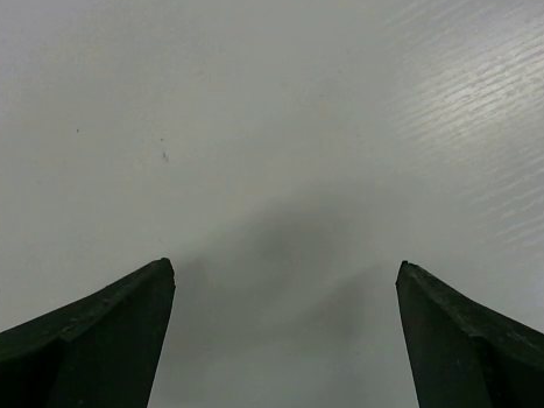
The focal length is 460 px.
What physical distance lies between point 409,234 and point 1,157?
198 mm

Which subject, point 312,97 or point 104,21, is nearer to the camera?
point 312,97

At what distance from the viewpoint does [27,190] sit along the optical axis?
0.230 metres

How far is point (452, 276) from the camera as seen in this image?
182 millimetres

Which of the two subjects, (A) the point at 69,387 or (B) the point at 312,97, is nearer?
(A) the point at 69,387

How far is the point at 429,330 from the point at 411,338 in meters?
0.021

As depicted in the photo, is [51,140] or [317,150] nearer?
[317,150]

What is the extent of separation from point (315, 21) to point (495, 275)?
0.419ft

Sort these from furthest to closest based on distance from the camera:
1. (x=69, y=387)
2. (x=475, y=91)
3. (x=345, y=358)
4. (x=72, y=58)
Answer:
1. (x=72, y=58)
2. (x=345, y=358)
3. (x=475, y=91)
4. (x=69, y=387)

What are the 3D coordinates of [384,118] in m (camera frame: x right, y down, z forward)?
(0.046, -0.035, 0.185)

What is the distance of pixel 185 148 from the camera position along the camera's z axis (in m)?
0.208

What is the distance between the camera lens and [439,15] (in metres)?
0.176

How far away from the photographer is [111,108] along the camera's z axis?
0.216m

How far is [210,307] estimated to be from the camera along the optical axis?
0.690ft

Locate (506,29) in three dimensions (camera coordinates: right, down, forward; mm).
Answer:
(90, -67, 170)

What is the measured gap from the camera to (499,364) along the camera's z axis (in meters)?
0.070

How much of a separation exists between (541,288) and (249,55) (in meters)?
0.154

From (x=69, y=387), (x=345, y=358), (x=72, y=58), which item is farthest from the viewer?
(x=72, y=58)

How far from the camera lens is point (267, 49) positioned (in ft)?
0.640

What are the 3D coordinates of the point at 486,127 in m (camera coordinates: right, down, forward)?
(0.085, -0.030, 0.175)

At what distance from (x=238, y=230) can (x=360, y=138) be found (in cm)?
6.7

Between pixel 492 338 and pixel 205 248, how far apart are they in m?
0.146

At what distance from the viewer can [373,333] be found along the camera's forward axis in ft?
0.629
